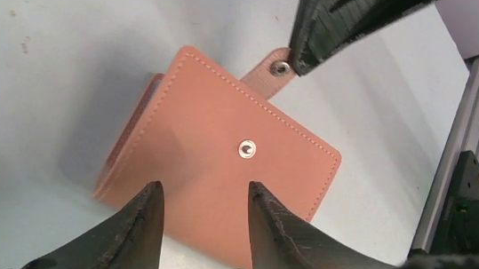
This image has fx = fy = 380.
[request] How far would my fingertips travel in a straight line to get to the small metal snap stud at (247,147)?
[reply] about 4.0 centimetres
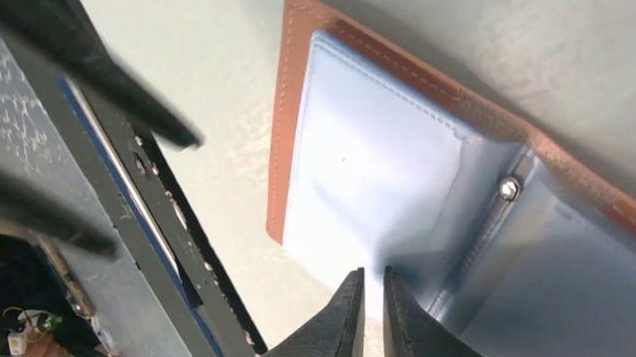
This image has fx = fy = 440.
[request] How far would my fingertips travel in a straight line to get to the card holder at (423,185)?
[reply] about 4.5 centimetres
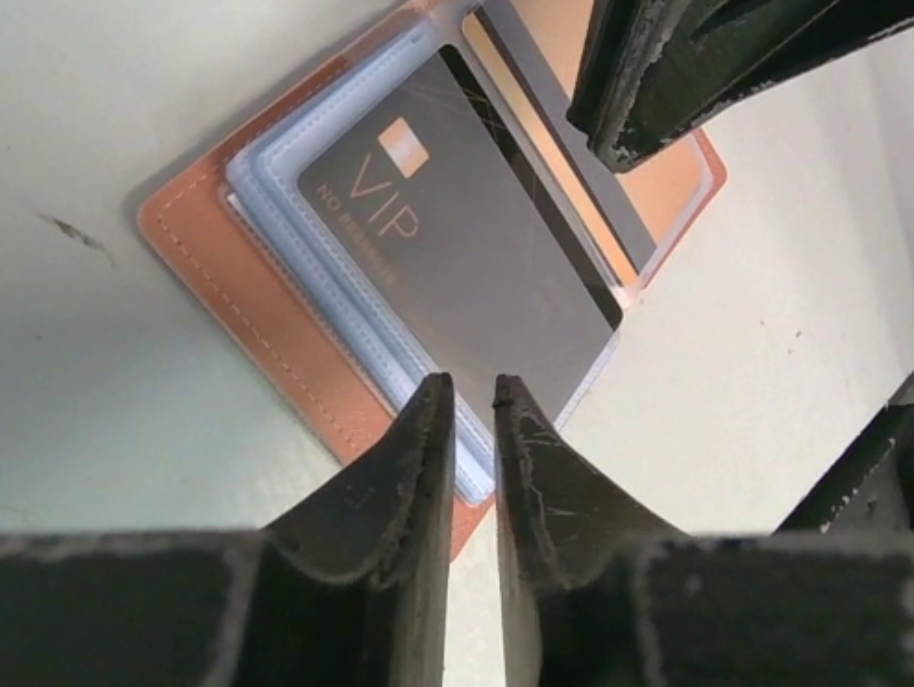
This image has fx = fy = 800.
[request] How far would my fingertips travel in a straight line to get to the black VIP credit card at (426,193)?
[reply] about 4.8 centimetres
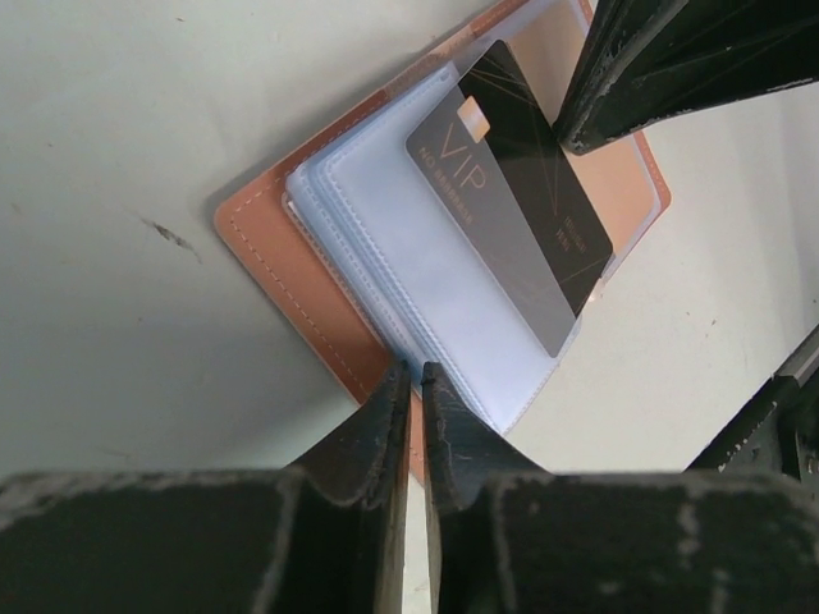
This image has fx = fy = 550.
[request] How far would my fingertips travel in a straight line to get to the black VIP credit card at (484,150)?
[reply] about 6.7 centimetres
